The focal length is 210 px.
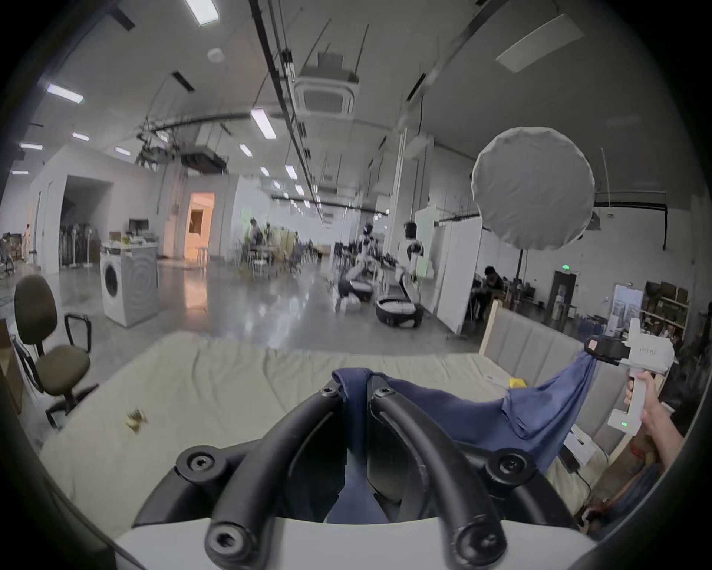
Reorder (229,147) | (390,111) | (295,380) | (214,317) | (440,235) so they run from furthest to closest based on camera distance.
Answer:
(229,147) > (390,111) > (440,235) > (214,317) > (295,380)

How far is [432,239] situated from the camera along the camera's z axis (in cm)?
424.9

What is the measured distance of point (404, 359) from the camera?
1.15 meters

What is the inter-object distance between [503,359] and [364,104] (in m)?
6.43

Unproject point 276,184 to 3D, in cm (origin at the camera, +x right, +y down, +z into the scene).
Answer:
(-290.7, -368.5, 678.0)

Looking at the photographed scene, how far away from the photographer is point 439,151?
19.503ft

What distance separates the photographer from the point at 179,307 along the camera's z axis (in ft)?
7.73

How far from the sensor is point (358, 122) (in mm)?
5321

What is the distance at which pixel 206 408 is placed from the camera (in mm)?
510

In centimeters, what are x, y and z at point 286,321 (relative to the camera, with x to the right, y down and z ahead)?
(-95.5, 48.3, 274.6)

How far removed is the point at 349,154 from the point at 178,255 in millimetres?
7103

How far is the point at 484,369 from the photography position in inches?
41.84

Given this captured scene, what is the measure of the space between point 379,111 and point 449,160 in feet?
10.08

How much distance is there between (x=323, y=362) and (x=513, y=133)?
1580 millimetres

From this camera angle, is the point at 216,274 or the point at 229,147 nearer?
the point at 216,274

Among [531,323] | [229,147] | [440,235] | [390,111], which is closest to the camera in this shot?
[531,323]

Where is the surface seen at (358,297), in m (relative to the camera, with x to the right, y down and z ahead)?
(0.045, 0.229, 4.084)

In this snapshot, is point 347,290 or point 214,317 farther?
point 347,290

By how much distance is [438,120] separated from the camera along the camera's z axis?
14.354 ft

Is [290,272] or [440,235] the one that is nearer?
[440,235]

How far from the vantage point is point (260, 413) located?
57.0 cm

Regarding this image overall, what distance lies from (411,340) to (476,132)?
5.86 m

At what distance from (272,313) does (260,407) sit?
98.93 inches
